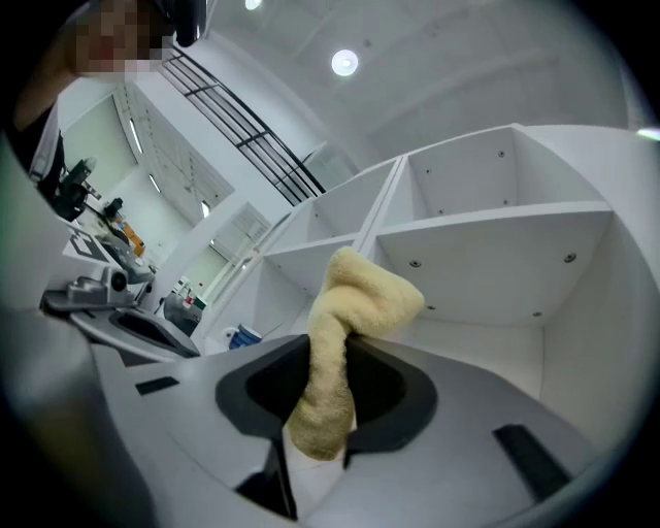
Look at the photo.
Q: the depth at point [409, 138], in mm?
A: 2404 millimetres
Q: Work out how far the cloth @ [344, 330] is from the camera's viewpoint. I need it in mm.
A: 104 millimetres
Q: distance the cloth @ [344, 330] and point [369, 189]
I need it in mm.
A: 479 millimetres
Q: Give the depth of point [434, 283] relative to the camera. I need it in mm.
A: 199 millimetres
